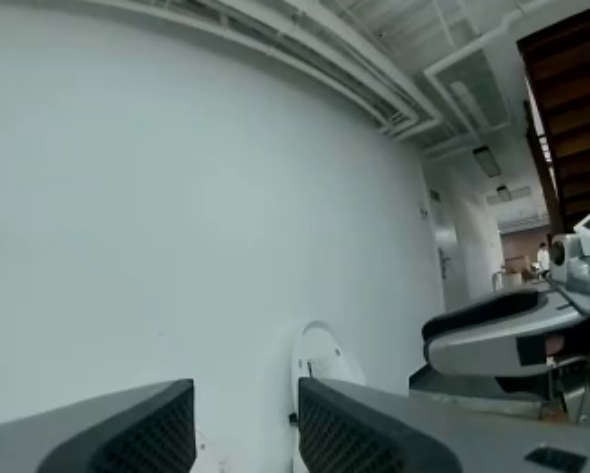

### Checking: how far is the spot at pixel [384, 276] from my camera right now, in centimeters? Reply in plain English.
I'd say 199.2 cm.

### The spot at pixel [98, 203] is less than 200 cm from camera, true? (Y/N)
Y

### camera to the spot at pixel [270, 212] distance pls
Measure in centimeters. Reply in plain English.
It's 136.4 cm away.

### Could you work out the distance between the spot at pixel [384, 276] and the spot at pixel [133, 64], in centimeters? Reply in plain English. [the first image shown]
Close to 201.4 cm.

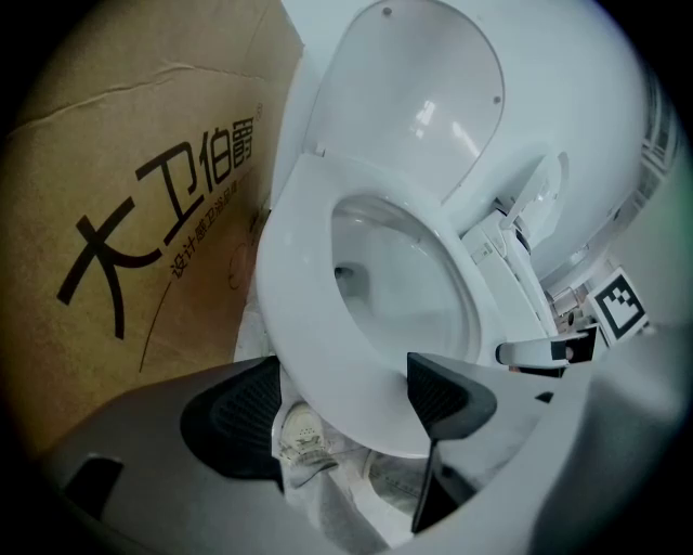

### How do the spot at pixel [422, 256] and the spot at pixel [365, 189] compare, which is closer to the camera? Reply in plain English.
Pretty sure it's the spot at pixel [365, 189].

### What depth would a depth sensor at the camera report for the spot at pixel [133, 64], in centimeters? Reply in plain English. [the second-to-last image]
It's 100.1 cm away.

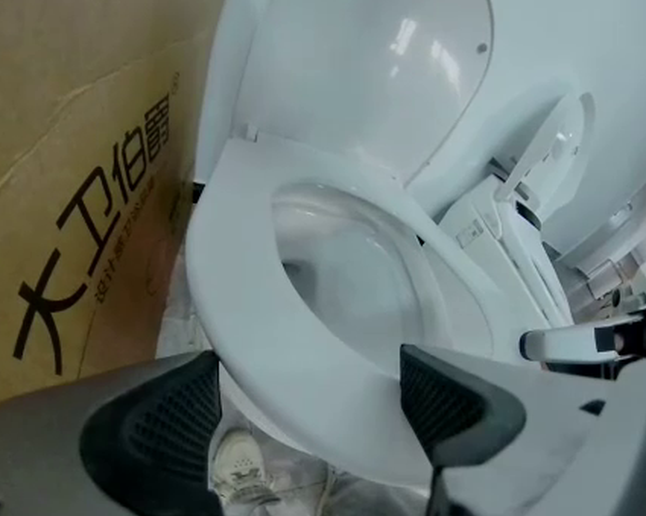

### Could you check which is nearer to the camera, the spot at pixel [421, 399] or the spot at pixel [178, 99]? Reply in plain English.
It looks like the spot at pixel [421, 399] is nearer.

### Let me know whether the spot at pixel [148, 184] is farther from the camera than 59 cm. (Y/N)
N

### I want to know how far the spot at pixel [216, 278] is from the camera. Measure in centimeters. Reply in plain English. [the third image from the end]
I'd estimate 108.3 cm.

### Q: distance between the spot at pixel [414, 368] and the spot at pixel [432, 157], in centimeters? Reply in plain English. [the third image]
The distance is about 44.1 cm.

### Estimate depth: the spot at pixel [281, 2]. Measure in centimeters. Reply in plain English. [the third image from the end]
Its depth is about 123.9 cm.

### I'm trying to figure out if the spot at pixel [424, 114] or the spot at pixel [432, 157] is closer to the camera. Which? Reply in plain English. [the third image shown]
The spot at pixel [424, 114] is nearer the lens.

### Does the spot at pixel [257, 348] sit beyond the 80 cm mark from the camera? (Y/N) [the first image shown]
Y

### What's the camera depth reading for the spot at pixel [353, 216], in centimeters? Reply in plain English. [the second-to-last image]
Somewhere near 35.2 cm.

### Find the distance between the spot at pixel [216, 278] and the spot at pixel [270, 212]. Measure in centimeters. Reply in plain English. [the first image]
approx 45.2 cm

